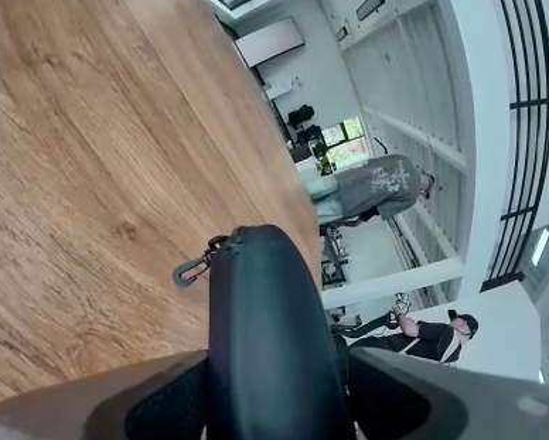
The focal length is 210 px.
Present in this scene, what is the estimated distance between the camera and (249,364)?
0.073 meters

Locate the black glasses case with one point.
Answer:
(268, 314)

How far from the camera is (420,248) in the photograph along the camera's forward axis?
12.500 ft

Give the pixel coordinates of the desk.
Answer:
(27, 159)

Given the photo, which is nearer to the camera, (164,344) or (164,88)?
(164,344)

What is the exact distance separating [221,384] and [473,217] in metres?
2.990

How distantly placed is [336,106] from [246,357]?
6176 mm

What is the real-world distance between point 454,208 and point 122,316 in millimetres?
3793

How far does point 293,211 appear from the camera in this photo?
0.596m

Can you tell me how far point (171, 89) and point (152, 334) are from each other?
0.950ft

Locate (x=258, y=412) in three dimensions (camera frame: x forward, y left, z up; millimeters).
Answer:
(63, 6, -74)

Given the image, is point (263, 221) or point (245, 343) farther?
point (263, 221)

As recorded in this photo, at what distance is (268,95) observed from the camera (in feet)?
17.624

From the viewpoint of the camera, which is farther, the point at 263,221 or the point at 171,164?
the point at 263,221

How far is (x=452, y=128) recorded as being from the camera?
7.252 feet

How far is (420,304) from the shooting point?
3.393m

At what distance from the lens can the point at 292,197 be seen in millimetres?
641

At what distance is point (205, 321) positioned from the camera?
17.9 centimetres

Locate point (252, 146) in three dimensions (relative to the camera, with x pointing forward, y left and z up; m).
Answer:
(0.469, 0.048, 0.165)

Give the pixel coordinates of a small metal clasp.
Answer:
(190,272)
